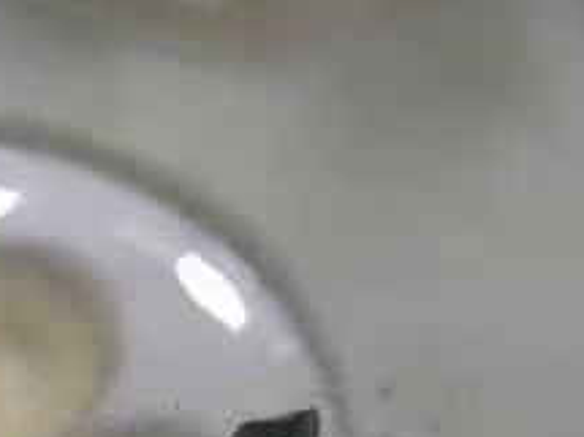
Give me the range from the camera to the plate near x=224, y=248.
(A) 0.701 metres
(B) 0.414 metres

(B) 0.414 metres

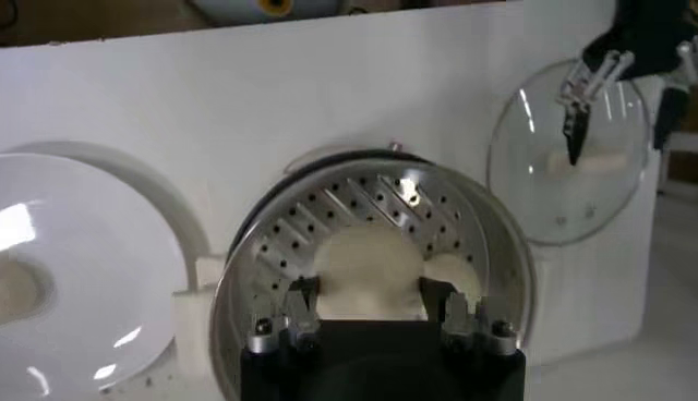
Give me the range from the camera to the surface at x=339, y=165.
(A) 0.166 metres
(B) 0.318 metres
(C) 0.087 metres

(B) 0.318 metres

